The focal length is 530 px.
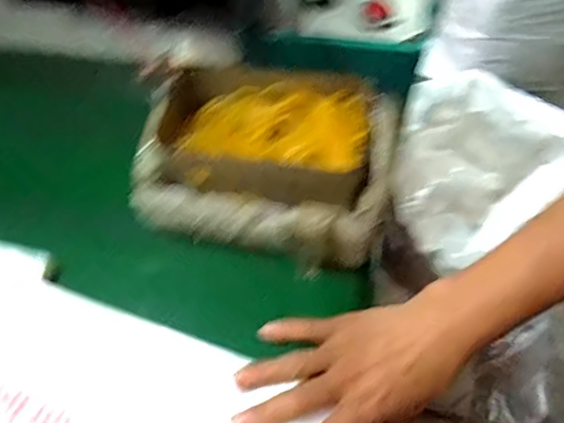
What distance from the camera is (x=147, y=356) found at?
1.256ft

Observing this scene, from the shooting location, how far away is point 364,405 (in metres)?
0.358

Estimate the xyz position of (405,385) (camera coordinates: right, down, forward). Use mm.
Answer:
(84, 119, 363)

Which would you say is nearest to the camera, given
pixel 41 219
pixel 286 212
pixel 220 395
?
pixel 220 395

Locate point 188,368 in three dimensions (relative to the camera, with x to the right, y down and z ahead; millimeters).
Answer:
(-67, 113, 379)

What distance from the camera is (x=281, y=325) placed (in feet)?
1.288

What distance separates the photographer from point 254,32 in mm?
459

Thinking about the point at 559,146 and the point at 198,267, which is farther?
the point at 559,146

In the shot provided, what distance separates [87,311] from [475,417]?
33.56 inches

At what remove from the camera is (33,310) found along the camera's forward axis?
39.5 cm

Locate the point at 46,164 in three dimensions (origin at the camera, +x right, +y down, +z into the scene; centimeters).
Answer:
(-25.0, -5.0, 55.2)

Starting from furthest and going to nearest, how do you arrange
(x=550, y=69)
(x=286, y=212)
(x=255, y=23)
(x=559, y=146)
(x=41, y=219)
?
1. (x=550, y=69)
2. (x=559, y=146)
3. (x=41, y=219)
4. (x=255, y=23)
5. (x=286, y=212)

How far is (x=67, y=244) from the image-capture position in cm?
55.0

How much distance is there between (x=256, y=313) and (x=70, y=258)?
0.203 metres

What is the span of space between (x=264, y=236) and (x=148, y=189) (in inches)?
3.98

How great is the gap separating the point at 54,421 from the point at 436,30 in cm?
138.8

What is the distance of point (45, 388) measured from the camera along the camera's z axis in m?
0.367

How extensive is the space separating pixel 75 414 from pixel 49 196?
10.71 inches

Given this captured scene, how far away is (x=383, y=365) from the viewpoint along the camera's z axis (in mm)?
366

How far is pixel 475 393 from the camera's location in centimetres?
101.5

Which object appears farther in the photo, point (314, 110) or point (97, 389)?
point (314, 110)

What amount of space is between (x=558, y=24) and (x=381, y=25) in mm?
1076

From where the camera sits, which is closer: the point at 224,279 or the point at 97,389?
the point at 97,389
